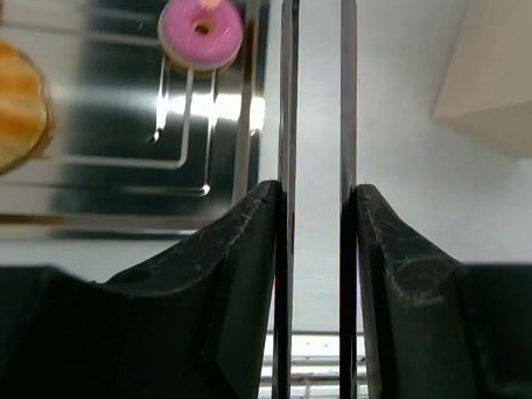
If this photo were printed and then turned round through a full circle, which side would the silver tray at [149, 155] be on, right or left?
left
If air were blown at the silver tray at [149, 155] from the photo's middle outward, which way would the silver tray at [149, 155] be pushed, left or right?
left
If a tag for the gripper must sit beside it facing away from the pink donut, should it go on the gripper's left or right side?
right
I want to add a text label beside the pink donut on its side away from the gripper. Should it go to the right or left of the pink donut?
left
